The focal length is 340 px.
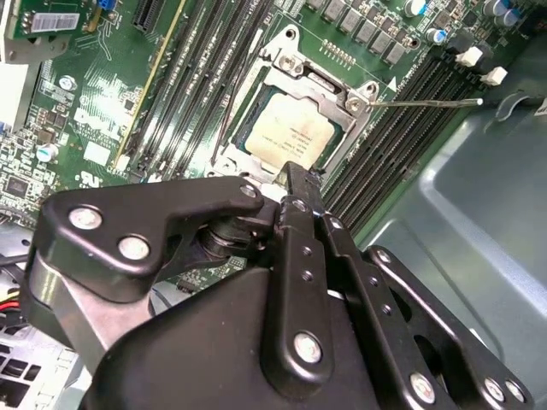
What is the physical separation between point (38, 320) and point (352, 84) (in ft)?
0.597

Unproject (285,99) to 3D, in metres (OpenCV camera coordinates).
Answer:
(0.007, -0.058, 0.189)

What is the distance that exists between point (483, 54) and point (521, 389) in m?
0.170

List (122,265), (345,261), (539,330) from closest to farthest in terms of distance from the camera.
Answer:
1. (122,265)
2. (345,261)
3. (539,330)

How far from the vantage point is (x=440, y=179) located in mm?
213

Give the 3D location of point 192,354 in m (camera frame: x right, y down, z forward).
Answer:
(-0.014, 0.026, 0.059)

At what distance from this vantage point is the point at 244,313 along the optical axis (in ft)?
0.237

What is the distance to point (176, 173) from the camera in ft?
0.684

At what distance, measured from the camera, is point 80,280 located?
66mm

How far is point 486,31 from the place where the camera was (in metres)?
0.186

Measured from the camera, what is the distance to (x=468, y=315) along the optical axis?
0.506 feet

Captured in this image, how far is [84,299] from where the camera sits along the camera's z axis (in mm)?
65

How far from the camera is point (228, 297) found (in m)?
0.074

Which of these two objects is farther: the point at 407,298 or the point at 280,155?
the point at 280,155

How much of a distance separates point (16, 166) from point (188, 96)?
11.6 cm

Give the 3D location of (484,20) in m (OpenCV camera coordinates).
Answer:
(0.116, -0.100, 0.183)

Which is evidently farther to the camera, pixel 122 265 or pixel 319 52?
pixel 319 52

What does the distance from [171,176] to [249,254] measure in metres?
0.113

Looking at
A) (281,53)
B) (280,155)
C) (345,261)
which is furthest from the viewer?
(280,155)

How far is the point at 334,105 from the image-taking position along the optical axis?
19.3cm

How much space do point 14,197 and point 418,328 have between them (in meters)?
0.241

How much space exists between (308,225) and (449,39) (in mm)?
149

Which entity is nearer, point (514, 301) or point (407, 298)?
point (407, 298)
